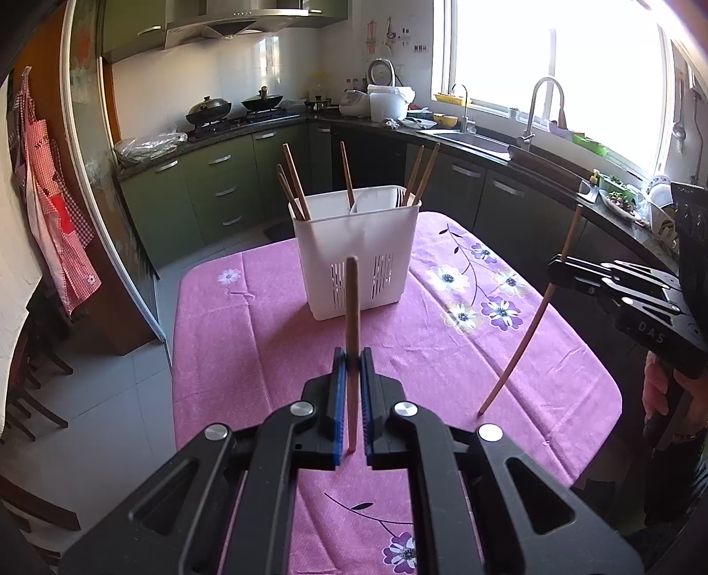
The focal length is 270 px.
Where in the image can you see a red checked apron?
[53, 212]

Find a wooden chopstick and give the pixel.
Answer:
(352, 310)

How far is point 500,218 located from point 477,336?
717 mm

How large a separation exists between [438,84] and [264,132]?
1.152 metres

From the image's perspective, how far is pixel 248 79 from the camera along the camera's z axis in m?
1.536

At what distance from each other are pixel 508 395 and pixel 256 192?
5.937ft

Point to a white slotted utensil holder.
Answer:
(362, 255)

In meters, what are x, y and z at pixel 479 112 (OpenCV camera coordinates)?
(0.723, -0.996, 1.159)

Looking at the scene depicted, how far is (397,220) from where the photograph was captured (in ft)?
0.964

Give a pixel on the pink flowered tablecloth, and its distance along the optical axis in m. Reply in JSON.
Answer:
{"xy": [248, 336], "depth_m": 0.354}

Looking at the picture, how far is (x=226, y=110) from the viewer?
1367mm

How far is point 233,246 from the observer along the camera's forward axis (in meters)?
1.788

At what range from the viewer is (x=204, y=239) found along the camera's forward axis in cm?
163.7

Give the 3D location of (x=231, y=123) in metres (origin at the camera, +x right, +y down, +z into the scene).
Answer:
(-0.811, -1.133, 1.473)

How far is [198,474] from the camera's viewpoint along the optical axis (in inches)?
1.90

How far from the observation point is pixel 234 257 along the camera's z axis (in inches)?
19.36

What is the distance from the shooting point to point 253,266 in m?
0.468

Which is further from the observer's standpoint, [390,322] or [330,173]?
[330,173]

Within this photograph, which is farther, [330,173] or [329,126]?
[330,173]

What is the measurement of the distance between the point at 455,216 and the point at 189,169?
1473 millimetres

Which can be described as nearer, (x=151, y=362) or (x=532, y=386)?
(x=532, y=386)
